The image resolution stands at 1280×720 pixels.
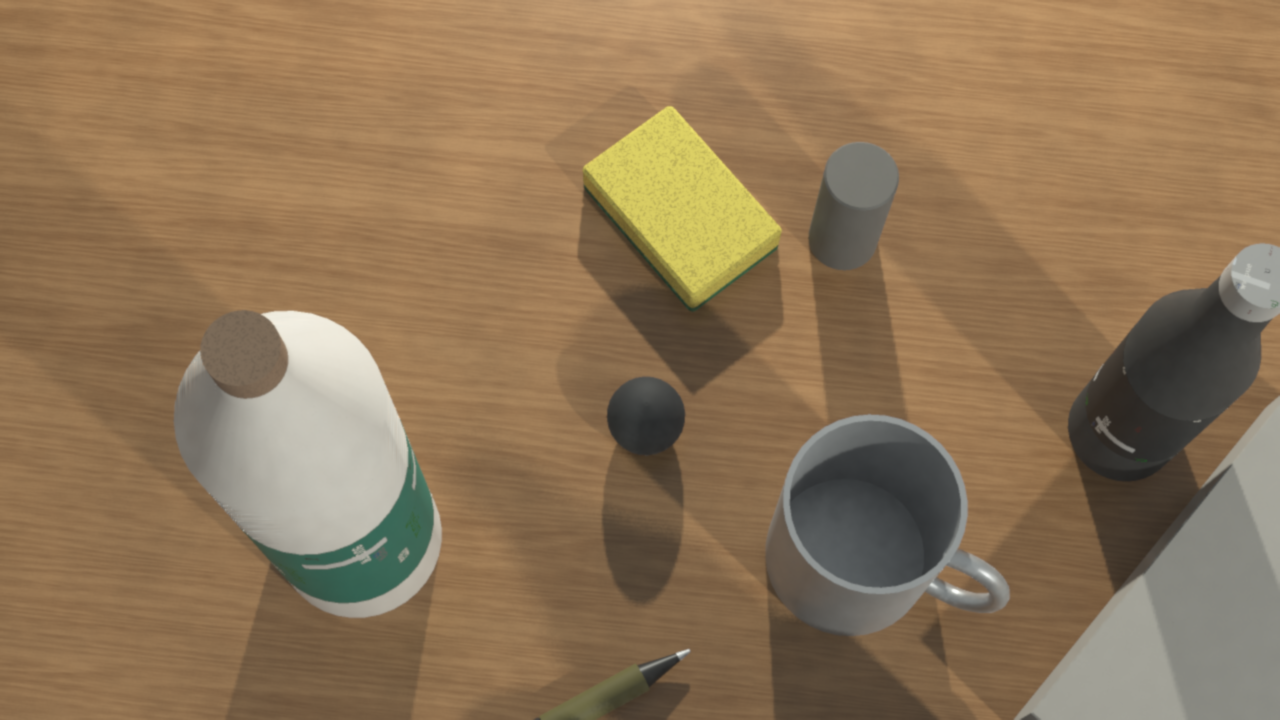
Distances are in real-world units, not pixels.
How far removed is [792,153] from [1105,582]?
301 mm

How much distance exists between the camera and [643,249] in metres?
0.986

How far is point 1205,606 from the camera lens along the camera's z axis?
0.881m

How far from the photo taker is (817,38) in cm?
104.6

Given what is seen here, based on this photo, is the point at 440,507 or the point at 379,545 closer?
the point at 379,545

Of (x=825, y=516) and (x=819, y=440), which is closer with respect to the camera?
(x=819, y=440)

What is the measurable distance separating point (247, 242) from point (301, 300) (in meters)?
0.049

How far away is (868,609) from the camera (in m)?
0.858

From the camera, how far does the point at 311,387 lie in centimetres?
68.3

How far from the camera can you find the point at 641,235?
976mm

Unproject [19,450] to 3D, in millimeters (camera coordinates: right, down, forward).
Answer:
(-342, 50, 959)

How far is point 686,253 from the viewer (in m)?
0.972

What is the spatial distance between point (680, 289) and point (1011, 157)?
21.6cm

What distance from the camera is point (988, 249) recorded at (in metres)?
1.002

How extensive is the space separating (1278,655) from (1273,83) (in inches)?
14.11

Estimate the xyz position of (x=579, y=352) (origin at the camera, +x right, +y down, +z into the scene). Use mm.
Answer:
(-34, -4, 980)

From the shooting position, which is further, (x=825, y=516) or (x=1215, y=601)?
(x=825, y=516)
